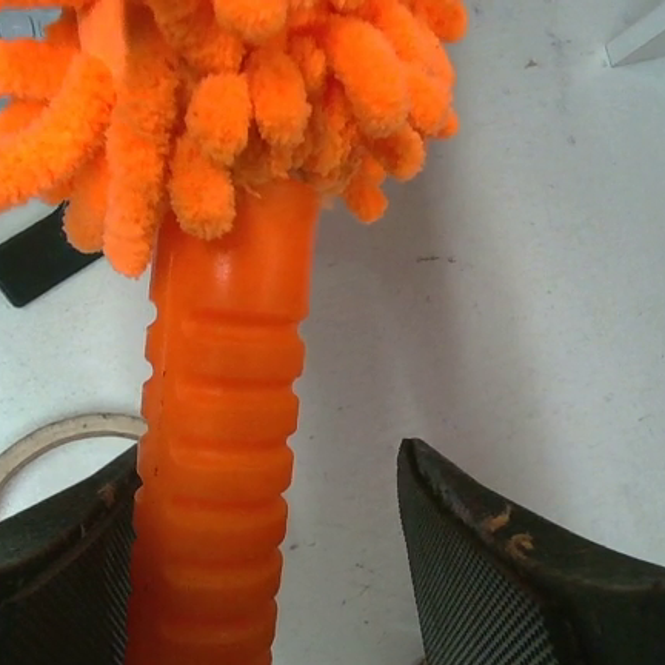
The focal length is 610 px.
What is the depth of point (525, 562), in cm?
7.3
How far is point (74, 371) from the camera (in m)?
0.215
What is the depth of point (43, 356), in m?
0.213
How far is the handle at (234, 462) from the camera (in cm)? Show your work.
Physical span ≈ 2.6 cm
Opposite edges: (138, 453), (292, 468)
Apparent span = √((292 − 138)² + (468 − 453)²) = 155 px
Depth = focal length × physical span ÷ apparent span = 610 × 2.6 ÷ 155 = 10.2 cm
